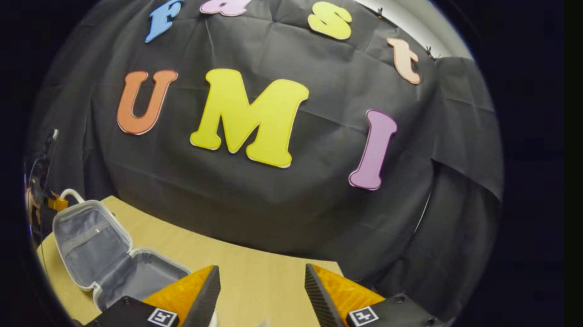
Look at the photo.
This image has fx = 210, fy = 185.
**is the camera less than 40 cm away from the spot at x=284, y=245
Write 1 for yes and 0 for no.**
0

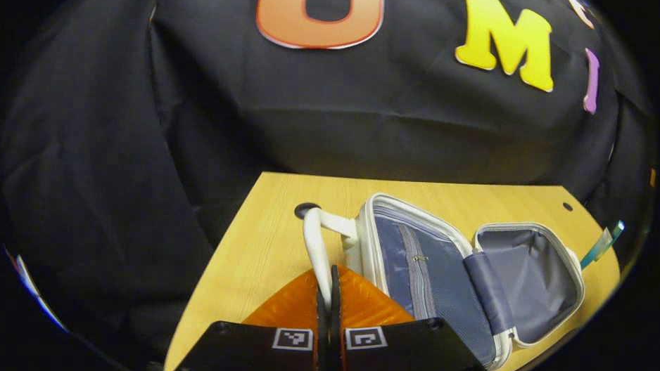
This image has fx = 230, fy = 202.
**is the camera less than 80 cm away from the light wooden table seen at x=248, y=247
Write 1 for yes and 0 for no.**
1

